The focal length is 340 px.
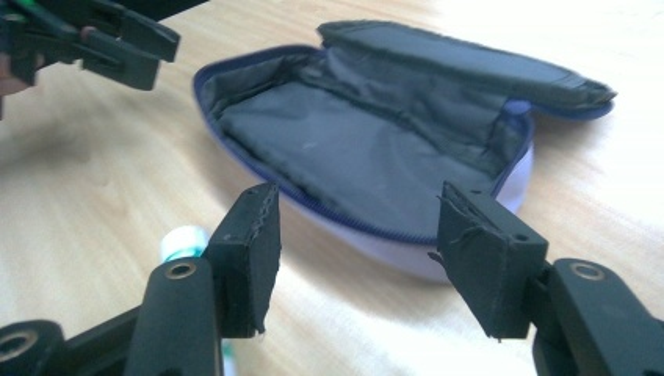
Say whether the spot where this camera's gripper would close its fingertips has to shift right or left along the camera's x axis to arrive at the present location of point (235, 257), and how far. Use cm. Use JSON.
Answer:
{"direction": "left", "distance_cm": 2.8}

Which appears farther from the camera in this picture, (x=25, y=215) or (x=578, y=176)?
(x=25, y=215)

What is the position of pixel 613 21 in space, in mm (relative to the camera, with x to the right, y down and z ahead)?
(271, -160, 325)

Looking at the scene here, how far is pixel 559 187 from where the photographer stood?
0.20m

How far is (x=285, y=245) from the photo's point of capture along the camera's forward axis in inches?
7.57

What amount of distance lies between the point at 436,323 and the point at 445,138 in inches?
4.76

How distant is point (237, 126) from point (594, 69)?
0.29 m

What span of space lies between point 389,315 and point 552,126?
0.18 meters

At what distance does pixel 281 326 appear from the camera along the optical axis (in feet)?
0.53

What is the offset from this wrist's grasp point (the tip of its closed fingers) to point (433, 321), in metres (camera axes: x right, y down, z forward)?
(0.038, 0.055, 0.044)

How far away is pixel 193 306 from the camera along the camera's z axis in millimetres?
58

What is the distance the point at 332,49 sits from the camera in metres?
0.28

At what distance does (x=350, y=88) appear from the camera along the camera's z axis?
0.894ft

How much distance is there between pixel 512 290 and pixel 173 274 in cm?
7.0

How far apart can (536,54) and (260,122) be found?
249 mm

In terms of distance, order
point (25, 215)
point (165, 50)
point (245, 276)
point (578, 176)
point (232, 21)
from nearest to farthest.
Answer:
1. point (245, 276)
2. point (578, 176)
3. point (25, 215)
4. point (165, 50)
5. point (232, 21)

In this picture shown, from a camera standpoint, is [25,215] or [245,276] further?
[25,215]

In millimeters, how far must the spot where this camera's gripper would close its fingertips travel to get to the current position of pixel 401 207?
84

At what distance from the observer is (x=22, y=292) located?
18.9cm

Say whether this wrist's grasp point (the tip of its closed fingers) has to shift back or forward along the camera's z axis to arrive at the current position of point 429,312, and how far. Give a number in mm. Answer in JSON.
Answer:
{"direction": "forward", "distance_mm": 47}

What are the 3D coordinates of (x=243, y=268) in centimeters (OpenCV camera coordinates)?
(-1.8, 1.7, 7.0)

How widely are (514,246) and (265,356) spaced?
12.6cm

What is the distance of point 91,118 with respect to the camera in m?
0.30

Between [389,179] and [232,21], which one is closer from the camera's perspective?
[389,179]

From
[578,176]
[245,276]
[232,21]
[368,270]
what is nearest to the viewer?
[245,276]

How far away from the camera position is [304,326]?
0.529 feet

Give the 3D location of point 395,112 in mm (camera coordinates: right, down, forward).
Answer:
(46, -54, 244)
